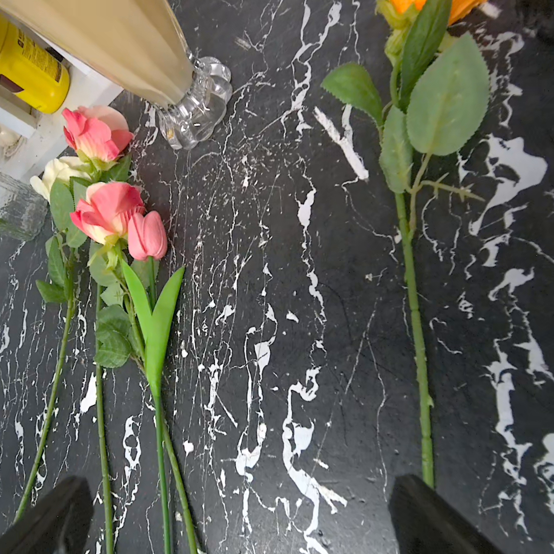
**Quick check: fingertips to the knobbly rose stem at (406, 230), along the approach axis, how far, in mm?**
Around 144mm forward.

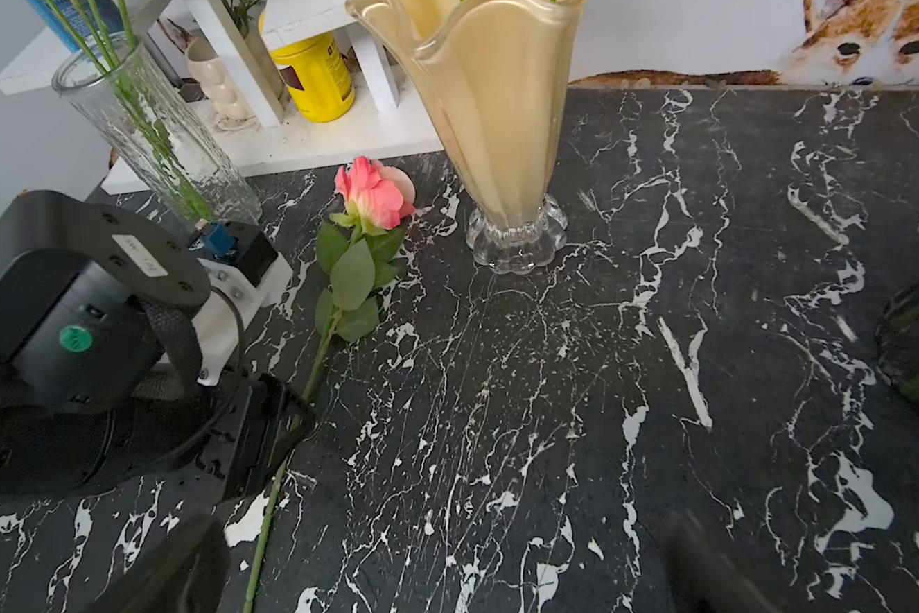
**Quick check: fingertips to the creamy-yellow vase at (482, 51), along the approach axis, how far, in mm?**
Around 202mm forward.

